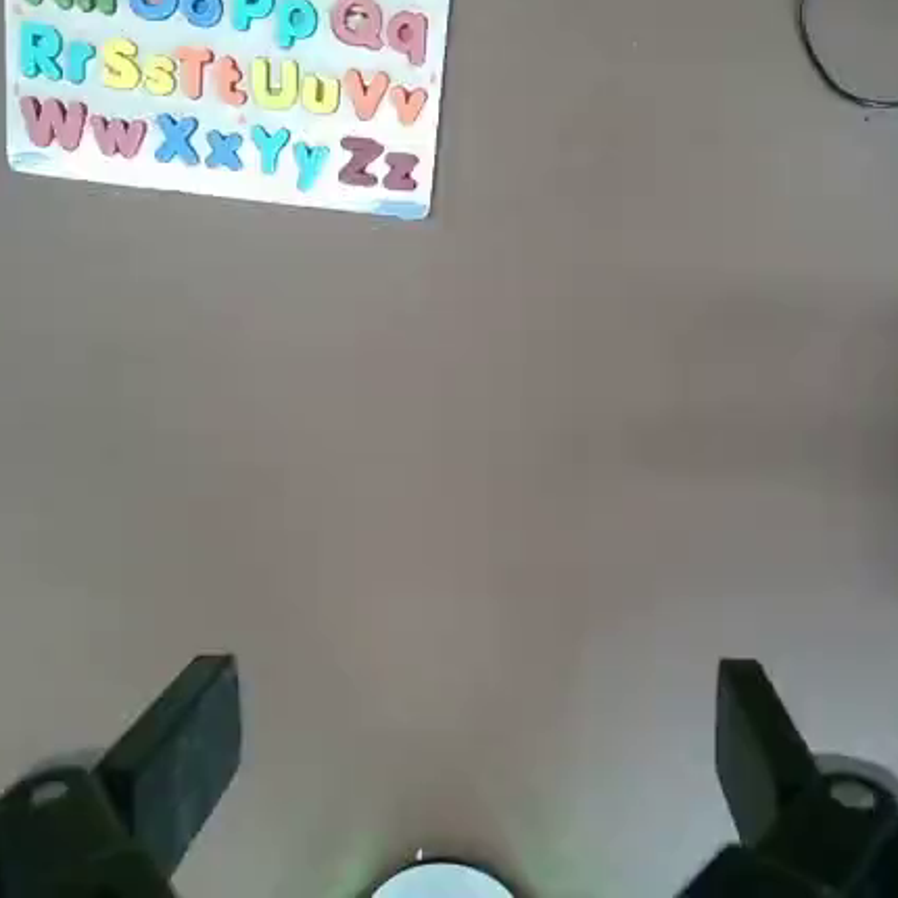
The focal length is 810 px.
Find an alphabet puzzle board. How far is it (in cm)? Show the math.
Position in the image: (237, 46)
Edge pixels: (7, 57), (443, 57)
Size in the image = 443 − 7 = 436 px
Real size ≈ 30.1 cm
Distance from the camera = focal length × real size / size in the image = 810 × 30.1 / 436 = 55.9 cm
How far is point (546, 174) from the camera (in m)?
0.578
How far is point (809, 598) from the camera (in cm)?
66.0
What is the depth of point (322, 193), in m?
0.576
